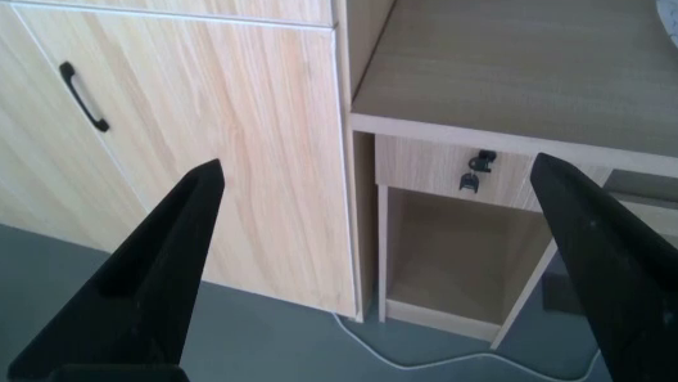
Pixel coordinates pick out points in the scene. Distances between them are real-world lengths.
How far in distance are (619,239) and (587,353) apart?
996 millimetres

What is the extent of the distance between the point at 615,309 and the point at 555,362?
3.164ft

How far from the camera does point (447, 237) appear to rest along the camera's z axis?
3.161 feet

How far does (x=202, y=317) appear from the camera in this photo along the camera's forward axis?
38.78 inches

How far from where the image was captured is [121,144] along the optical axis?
0.644 meters

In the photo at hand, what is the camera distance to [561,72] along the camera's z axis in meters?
0.515

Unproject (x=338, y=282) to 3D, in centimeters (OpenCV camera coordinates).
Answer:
(-0.1, 17.3, 79.5)

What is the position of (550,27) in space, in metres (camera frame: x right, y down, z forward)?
(0.291, -0.225, 0.576)

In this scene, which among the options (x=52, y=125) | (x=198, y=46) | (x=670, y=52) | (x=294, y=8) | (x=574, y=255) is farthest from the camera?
(x=52, y=125)

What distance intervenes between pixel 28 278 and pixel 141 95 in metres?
0.760

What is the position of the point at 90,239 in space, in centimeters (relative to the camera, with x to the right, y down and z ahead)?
(-57.1, 11.2, 96.0)

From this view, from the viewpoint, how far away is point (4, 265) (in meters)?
1.043

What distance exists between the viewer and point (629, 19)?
1.895 feet

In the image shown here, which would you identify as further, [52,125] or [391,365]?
[391,365]

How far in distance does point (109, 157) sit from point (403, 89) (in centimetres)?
48.8

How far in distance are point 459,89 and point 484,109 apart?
44 mm

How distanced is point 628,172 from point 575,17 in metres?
0.247

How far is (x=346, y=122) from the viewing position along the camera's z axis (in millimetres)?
508

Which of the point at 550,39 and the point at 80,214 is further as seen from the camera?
the point at 80,214

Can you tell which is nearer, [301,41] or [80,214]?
[301,41]

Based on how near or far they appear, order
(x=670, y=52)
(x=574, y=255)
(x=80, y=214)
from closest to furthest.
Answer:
(x=574, y=255) < (x=670, y=52) < (x=80, y=214)

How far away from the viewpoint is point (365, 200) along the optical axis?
658 millimetres

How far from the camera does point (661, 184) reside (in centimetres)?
48.3
